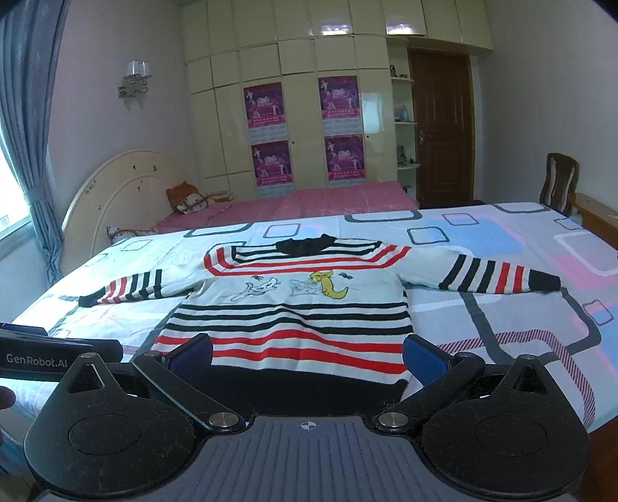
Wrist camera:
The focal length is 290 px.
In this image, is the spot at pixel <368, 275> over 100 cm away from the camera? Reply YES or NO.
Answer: NO
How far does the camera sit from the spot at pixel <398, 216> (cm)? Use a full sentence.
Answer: In this image, the depth of the spot at pixel <398, 216> is roughly 88.0 cm.
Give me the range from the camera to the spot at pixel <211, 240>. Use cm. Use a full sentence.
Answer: In this image, the depth of the spot at pixel <211, 240> is roughly 86.2 cm.
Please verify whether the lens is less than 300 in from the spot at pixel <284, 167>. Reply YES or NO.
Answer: YES
